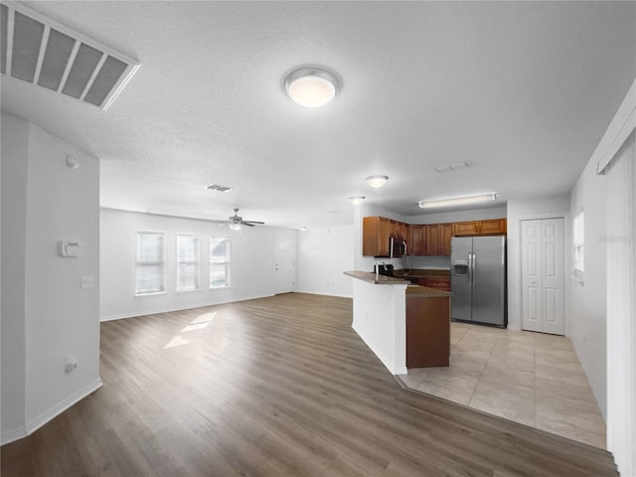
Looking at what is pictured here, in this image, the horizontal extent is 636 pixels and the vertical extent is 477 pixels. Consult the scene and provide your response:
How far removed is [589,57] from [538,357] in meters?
3.97

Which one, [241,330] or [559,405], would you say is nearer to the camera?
[559,405]

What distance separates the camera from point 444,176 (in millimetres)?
3650

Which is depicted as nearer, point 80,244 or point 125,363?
point 80,244

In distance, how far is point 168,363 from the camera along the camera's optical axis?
12.0 ft

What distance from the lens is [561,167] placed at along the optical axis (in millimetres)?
3291

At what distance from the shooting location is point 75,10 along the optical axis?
1142mm

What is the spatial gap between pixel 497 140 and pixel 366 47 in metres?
1.85

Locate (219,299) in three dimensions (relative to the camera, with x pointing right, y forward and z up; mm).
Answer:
(-3072, 8242, -1899)

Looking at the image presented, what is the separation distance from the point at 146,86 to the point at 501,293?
20.7 feet

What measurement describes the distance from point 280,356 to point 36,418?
248 centimetres

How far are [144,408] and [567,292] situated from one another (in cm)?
645

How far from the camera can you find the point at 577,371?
10.9ft

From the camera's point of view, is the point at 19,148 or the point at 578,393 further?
the point at 578,393

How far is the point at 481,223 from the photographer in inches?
239

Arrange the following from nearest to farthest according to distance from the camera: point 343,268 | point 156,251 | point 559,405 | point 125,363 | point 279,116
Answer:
point 279,116
point 559,405
point 125,363
point 156,251
point 343,268

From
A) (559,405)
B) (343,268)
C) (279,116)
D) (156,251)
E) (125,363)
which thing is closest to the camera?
(279,116)

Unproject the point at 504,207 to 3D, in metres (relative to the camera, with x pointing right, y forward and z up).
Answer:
(4.25, 6.05, 0.71)

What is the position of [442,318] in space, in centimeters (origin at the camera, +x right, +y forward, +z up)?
(166, 354, -107)

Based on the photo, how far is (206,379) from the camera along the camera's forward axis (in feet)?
10.4

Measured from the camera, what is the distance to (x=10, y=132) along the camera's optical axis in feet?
7.00

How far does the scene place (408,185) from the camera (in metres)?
4.11

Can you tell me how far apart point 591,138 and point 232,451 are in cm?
409
